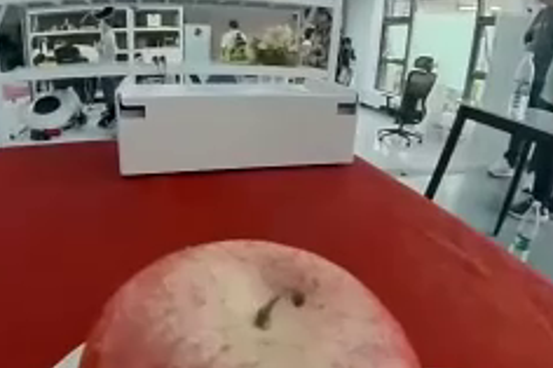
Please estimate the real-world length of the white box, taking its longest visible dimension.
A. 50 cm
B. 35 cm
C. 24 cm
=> C. 24 cm
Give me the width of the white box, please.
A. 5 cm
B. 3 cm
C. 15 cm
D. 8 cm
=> D. 8 cm
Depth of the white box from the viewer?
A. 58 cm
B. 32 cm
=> B. 32 cm
